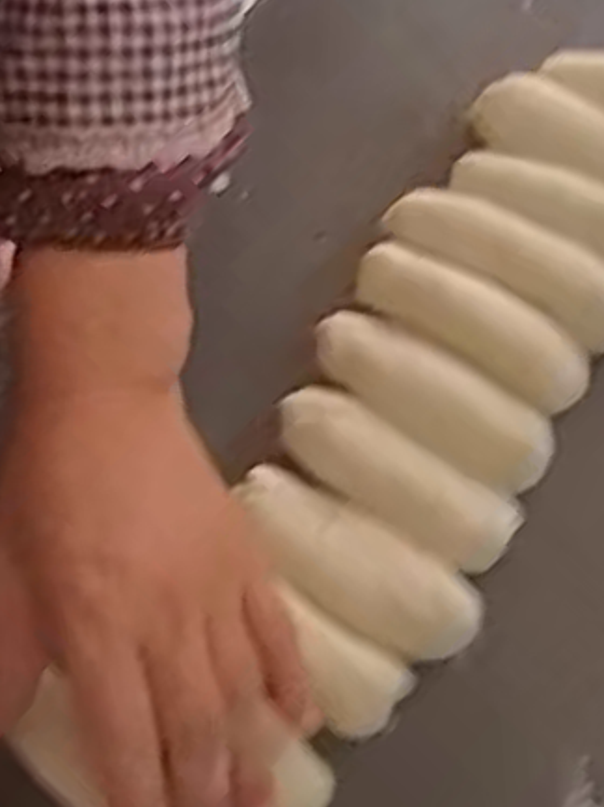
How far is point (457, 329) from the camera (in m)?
0.507
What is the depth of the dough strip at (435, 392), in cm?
50.7
